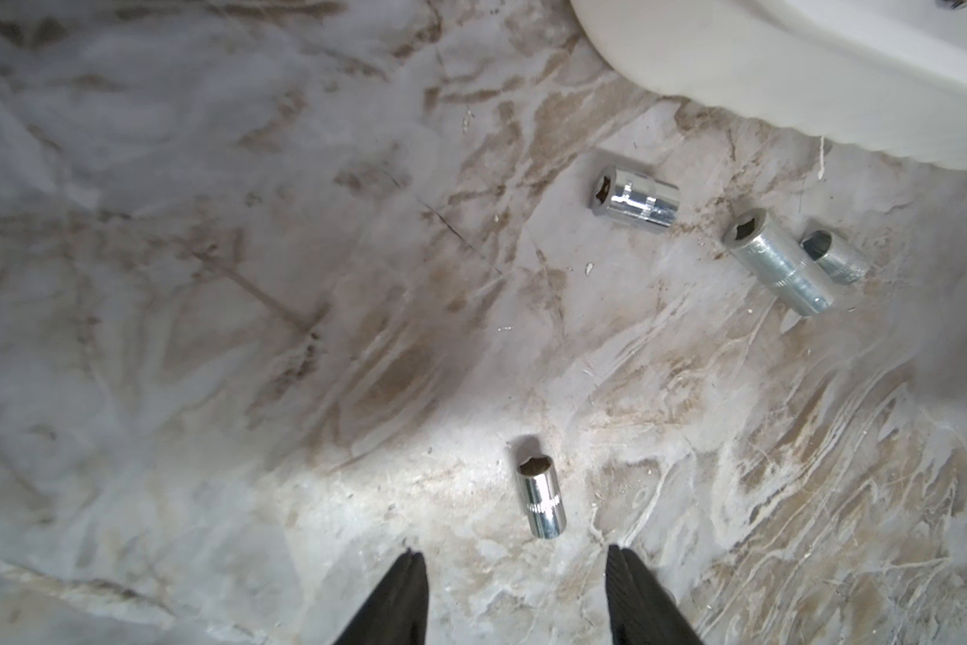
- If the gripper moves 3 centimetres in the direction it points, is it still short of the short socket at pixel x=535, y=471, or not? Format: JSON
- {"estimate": true}
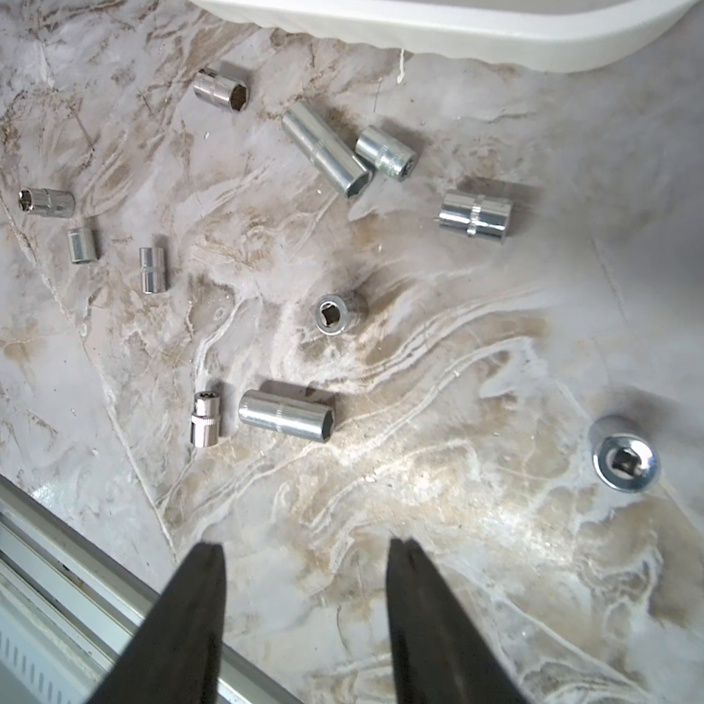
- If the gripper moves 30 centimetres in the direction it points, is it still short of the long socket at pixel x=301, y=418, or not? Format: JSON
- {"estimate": false}
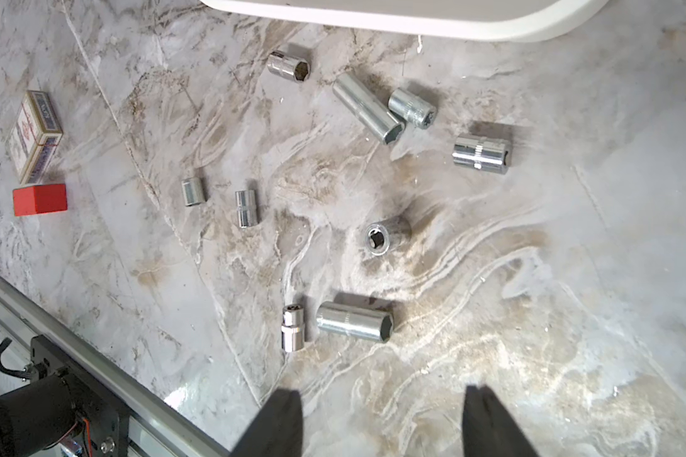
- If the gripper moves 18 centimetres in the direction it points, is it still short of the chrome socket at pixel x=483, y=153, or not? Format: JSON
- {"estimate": false}
